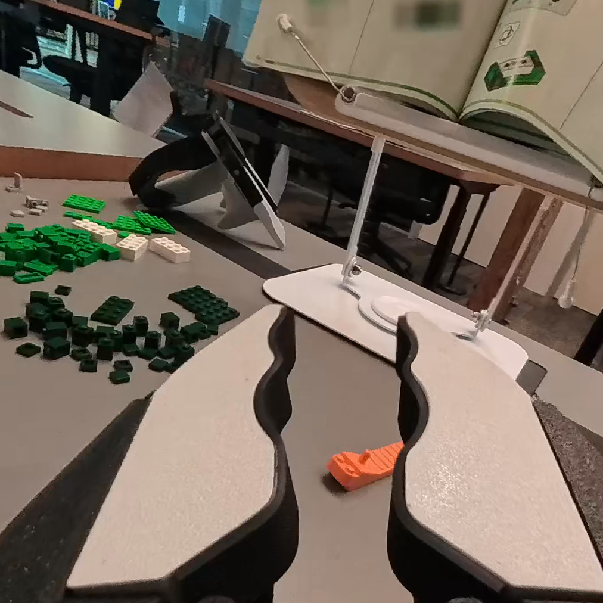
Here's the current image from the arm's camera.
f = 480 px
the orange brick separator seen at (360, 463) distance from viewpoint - 23.3 cm
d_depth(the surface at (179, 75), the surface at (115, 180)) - 434.9 cm
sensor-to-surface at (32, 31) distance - 402.8 cm
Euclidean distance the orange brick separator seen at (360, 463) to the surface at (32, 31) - 474.1 cm
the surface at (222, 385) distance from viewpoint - 9.7 cm
